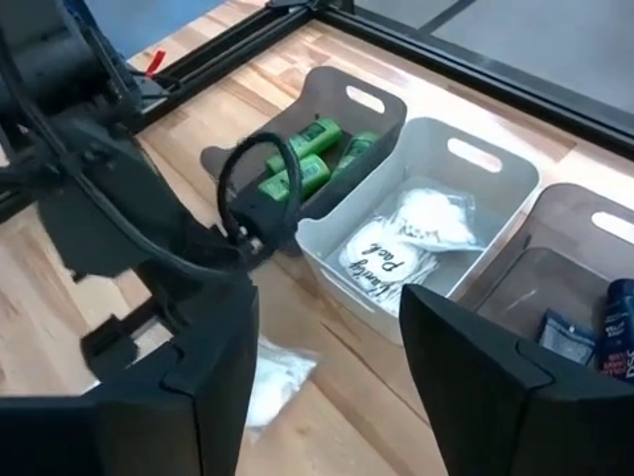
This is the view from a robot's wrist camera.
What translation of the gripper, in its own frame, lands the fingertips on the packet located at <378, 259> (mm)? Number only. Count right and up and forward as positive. [+63, -106, +276]
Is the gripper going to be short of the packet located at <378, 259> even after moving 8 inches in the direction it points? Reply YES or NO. YES
